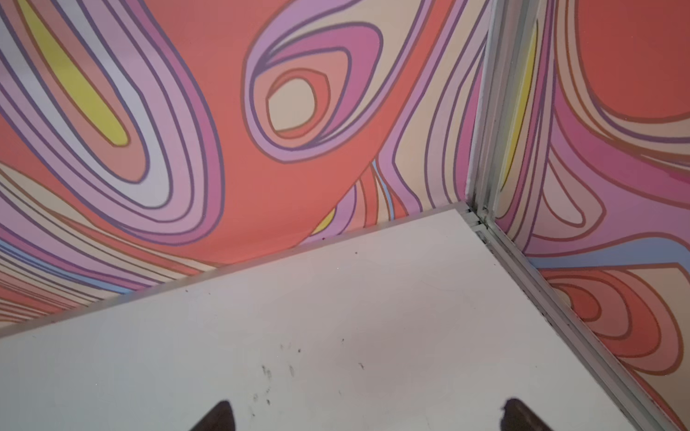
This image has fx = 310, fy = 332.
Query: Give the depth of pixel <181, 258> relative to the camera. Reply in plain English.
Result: It's about 456 mm away.
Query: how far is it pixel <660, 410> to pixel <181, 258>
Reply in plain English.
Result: Around 581 mm, point to point.
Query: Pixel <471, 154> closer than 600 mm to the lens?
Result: Yes.
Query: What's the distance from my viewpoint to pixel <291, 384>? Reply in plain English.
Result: Maybe 306 mm.
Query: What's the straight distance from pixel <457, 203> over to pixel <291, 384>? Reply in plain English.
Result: 359 mm
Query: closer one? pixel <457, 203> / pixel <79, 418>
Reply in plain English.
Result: That's pixel <79, 418>.
